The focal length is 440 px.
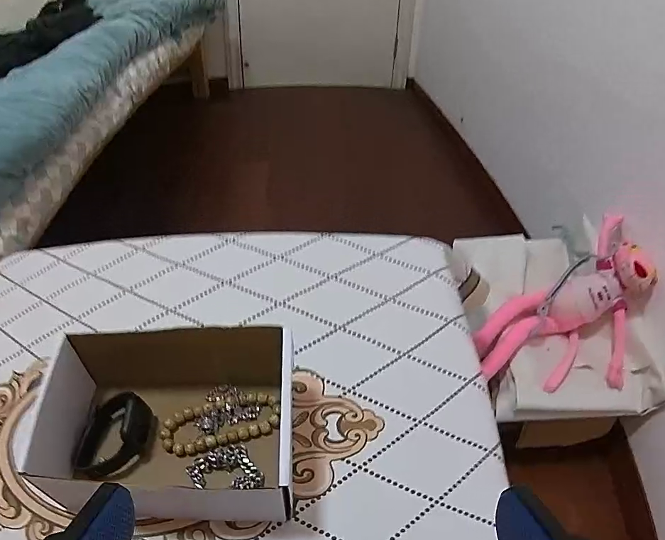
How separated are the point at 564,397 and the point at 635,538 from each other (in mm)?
364

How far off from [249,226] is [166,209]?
0.299 meters

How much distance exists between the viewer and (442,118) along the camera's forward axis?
1799 mm

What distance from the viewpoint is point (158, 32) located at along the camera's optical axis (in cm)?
121.2

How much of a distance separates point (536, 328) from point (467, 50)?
1202 mm

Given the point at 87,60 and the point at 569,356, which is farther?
the point at 87,60

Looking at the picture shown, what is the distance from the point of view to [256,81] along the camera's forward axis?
7.080ft

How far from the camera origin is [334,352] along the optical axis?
1.222 feet

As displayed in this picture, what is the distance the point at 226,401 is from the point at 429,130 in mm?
1775

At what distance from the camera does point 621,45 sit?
66.6 centimetres

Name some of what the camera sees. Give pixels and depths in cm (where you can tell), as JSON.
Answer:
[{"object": "black wristband", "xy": [111, 434], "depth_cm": 29.6}, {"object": "pink plush toy", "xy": [587, 306], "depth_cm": 70.3}, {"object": "small white cardboard box", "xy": [47, 420], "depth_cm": 24.2}, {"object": "beige bead bracelet", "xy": [168, 431]}]

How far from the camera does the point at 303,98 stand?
2.078 metres

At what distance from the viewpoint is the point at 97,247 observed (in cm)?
47.4

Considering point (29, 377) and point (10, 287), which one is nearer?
point (29, 377)

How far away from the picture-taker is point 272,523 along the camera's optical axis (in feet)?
0.847

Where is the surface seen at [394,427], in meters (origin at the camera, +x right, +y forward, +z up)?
(0.049, 0.320, -0.120)

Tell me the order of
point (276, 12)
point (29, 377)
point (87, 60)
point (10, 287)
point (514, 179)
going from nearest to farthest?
point (29, 377), point (10, 287), point (87, 60), point (514, 179), point (276, 12)

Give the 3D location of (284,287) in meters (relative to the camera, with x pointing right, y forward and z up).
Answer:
(-0.047, 0.429, -0.017)
